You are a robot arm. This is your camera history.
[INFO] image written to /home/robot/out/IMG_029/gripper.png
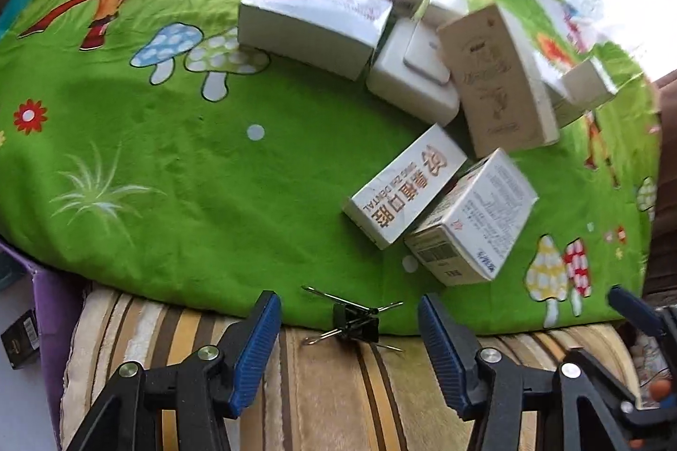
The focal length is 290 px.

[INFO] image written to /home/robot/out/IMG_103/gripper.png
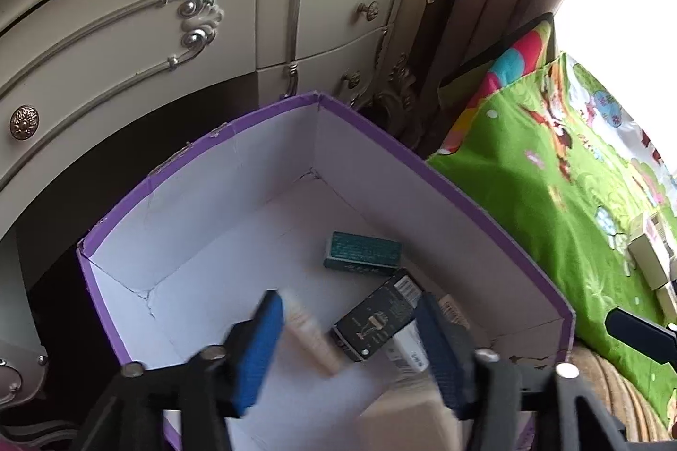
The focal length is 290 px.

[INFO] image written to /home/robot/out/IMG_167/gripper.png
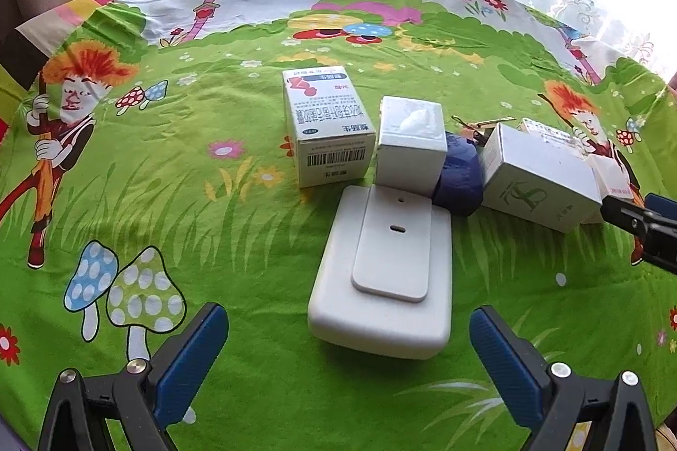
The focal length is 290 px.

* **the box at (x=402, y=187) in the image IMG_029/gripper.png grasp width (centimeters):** 3.0
